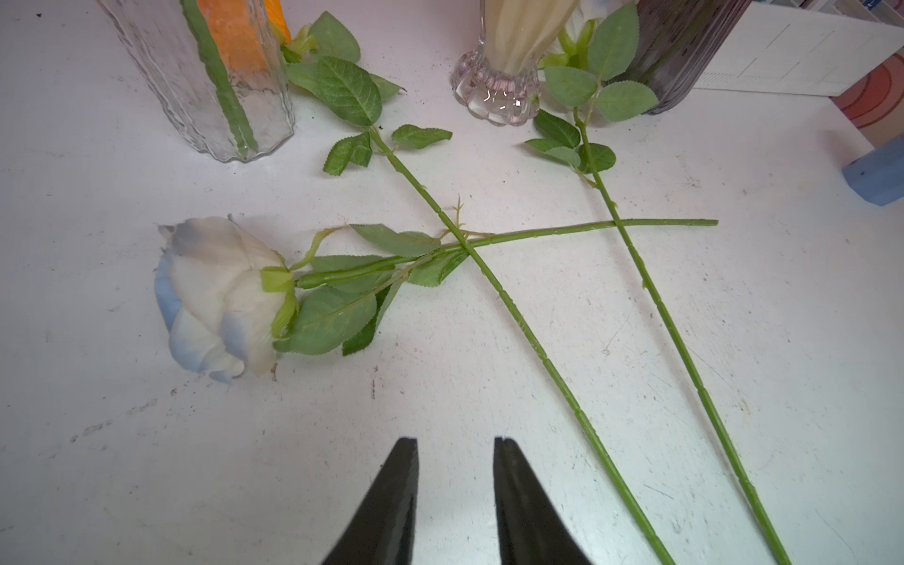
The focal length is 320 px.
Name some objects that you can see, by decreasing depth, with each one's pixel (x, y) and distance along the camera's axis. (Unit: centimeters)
1. dark glass vase: [678, 39], 30.0 cm
2. clear glass vase: [497, 82], 28.3 cm
3. clear glass vase: [214, 68], 17.3 cm
4. white artificial rose: [218, 315], 13.4 cm

